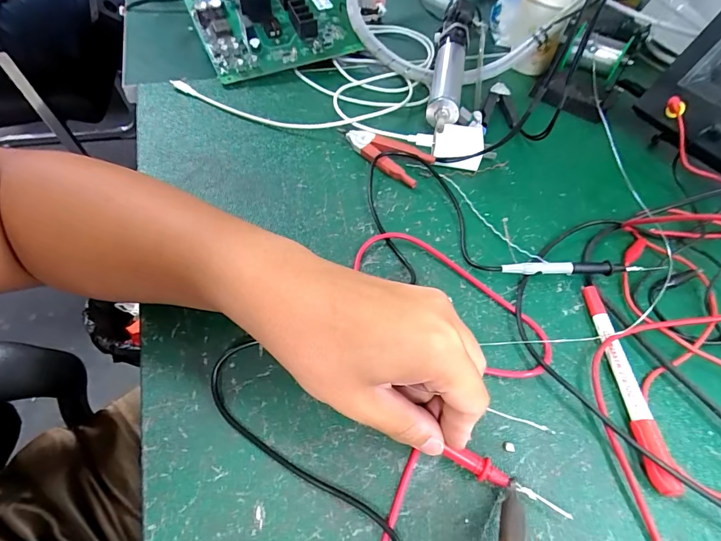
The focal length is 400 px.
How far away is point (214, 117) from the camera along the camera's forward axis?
409mm

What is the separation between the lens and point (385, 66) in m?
0.480

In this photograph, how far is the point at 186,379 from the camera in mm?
245

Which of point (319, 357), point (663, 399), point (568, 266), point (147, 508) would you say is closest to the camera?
point (319, 357)

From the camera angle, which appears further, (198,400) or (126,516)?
(126,516)

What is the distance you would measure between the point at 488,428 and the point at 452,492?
4.4 centimetres

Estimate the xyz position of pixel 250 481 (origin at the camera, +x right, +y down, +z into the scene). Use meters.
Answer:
(-0.060, 0.114, 0.215)

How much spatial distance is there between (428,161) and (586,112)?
24.5cm

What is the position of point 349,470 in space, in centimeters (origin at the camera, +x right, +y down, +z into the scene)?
(-0.6, 11.2, 22.2)

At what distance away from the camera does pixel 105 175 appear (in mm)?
254

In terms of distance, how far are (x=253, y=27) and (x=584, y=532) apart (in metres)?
0.557

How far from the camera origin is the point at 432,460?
228 millimetres

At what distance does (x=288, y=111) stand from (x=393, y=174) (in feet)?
0.459

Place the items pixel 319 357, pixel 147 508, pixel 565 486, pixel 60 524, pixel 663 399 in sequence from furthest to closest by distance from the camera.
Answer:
pixel 60 524 > pixel 663 399 > pixel 565 486 > pixel 147 508 > pixel 319 357

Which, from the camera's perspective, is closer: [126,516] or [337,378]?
[337,378]

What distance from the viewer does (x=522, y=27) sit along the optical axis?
510 millimetres

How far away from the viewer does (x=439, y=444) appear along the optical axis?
0.216m

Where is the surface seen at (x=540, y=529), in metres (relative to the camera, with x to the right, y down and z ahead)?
(0.096, 0.138, 0.212)

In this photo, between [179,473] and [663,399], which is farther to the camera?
[663,399]

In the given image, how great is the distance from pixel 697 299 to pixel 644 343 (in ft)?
0.268

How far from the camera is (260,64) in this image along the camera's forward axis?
450mm

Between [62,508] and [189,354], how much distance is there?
25.3 cm

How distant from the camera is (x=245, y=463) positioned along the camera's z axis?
220mm
